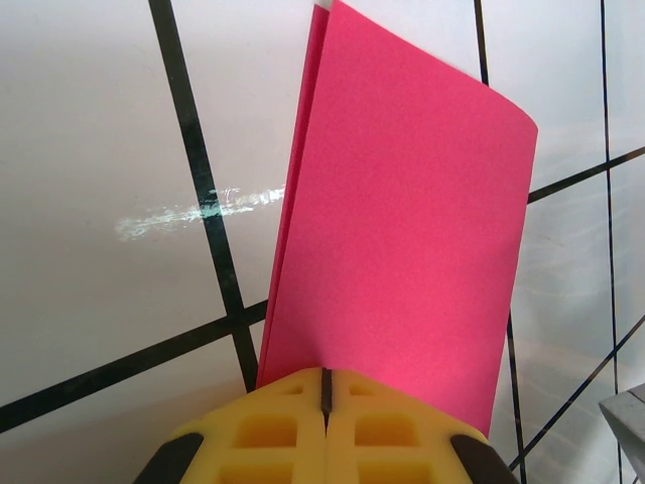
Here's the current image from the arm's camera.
Along the viewing direction, how far away is the rough chalky scuff @ (191, 214)? Reply in plain English.
=> I'd say 75 millimetres.
Which is closer to the camera if you compare the desk @ (91, 121) and the spot at (362, 354)? Reply in plain English.
=> The desk @ (91, 121).
What distance is the spot at (611, 212) from the camera at? Reply in plain English.
=> It's 199 millimetres away.
Depth estimate for the spot at (307, 189), please. Reply in plain English.
=> The spot at (307, 189) sits about 90 millimetres away.
